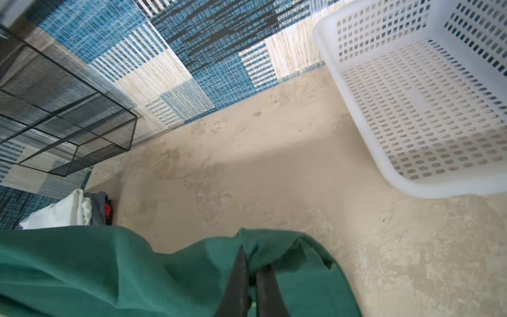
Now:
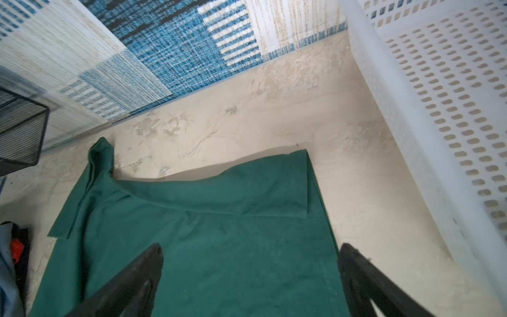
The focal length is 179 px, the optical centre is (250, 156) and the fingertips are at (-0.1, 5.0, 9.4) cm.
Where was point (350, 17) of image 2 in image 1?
[324, 56]
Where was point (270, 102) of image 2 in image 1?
[283, 107]
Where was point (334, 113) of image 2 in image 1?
[324, 110]
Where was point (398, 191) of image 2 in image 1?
[361, 151]
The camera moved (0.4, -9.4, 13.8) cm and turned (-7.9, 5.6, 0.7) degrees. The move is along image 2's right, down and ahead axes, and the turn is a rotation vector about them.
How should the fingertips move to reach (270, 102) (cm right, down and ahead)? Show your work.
Same point in image 1: (283, 107)
Lens distortion: small
With the camera's turn undone = (283, 107) rotated by (7.9, -5.6, -0.7) degrees = (266, 80)
Disparity in y = 80 - 102 = -22 px
Pixels from centre = 80 - 156 = -76 px
Depth = (focal length · move down - pixels from centre · move ahead) / disparity = (179 · (-9.4) - (-76) · 13.8) / (-22) = (-1682.6 - (-1048.8)) / (-22) = -633.8 / (-22) = 28.8 cm
Right of the camera ≈ 3.1 cm
Down from the camera ≈ -8.3 cm
From the fingertips = (right, down, depth) - fingertips = (3.1, -8.3, 28.8) - (-0.1, 5.0, 9.4) = (3.2, -13.3, 19.4) cm
Would the fingertips close on that exact spot? no
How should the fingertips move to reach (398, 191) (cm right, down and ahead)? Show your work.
Same point in image 1: (361, 151)
Lens distortion: small
With the camera's turn undone = (361, 151) rotated by (7.9, -5.6, -0.7) degrees = (339, 126)
Disparity in y = 126 - 191 = -65 px
Pixels from centre = 126 - 156 = -30 px
Depth = (focal length · move down - pixels from centre · move ahead) / disparity = (179 · (-9.4) - (-30) · 13.8) / (-65) = (-1682.6 - (-414)) / (-65) = -1268.6 / (-65) = 19.5 cm
Right of the camera ≈ 16.2 cm
Down from the camera ≈ 3.6 cm
From the fingertips = (right, down, depth) - fingertips = (16.2, 3.6, 19.5) - (-0.1, 5.0, 9.4) = (16.3, -1.4, 10.1) cm
Would the fingertips close on that exact spot? no
